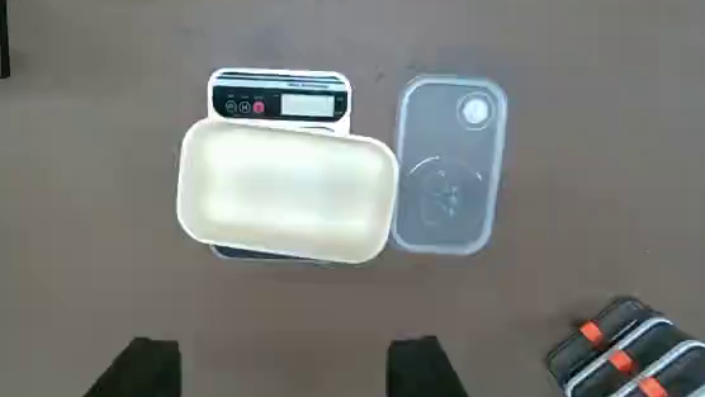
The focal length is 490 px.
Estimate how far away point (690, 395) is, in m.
0.420
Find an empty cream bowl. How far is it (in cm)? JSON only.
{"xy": [287, 194], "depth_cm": 51.1}
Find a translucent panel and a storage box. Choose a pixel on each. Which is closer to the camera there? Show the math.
Translucent panel: at (448, 182), depth ≈ 53.5 cm
Storage box: at (644, 384), depth ≈ 45.2 cm
Compare the depths: 45.2 < 53.5
Closer to the camera: storage box
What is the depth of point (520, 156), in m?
0.528
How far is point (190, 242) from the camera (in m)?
0.557
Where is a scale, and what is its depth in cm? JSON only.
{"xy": [279, 99], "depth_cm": 50.7}
